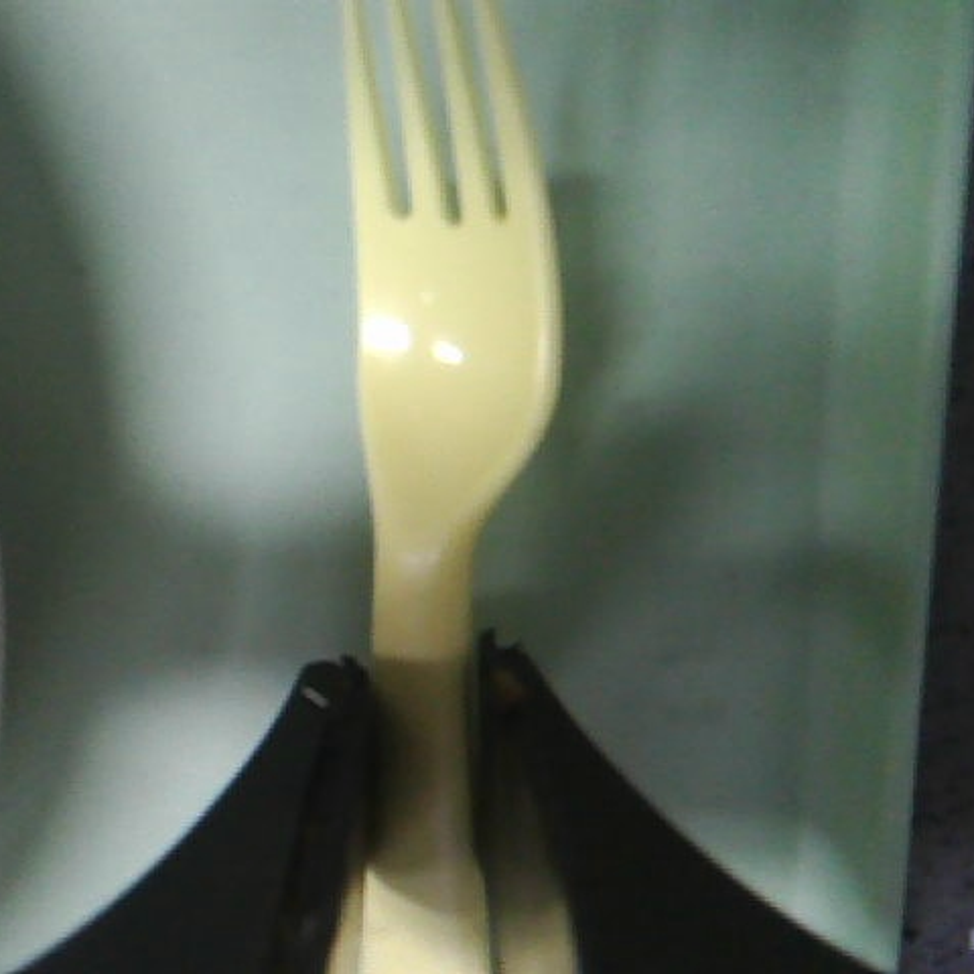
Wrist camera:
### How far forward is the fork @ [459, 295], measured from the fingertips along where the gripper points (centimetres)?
1.2 cm

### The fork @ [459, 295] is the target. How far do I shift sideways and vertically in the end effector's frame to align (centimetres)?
0.3 cm to the right and 5.0 cm up

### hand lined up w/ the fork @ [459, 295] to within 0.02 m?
Nope

